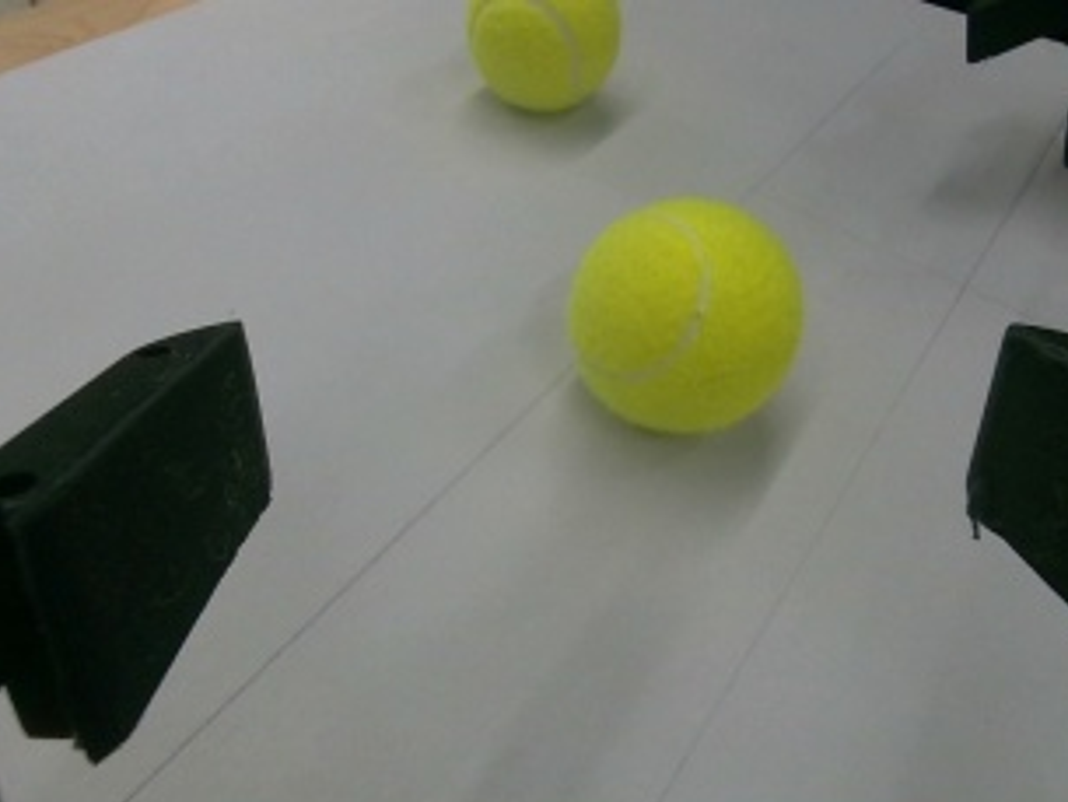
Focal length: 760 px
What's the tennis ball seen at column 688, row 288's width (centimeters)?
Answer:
6.1
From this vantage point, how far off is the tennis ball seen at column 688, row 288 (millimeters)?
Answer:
189
